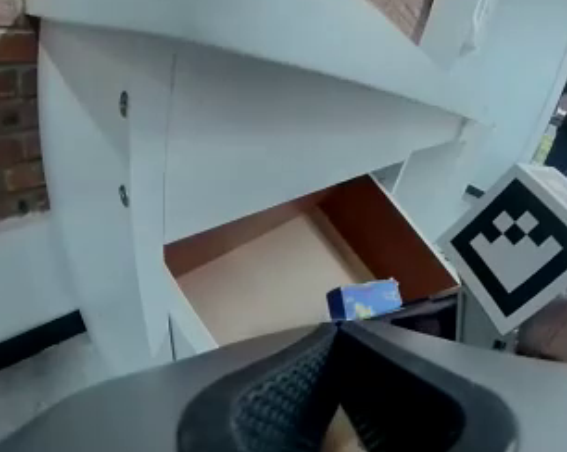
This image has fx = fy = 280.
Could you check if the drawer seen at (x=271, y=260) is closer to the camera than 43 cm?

Yes

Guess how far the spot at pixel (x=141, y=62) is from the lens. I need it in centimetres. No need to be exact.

7 cm

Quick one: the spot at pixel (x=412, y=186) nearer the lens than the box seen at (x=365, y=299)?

No

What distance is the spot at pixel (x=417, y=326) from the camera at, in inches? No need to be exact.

6 in

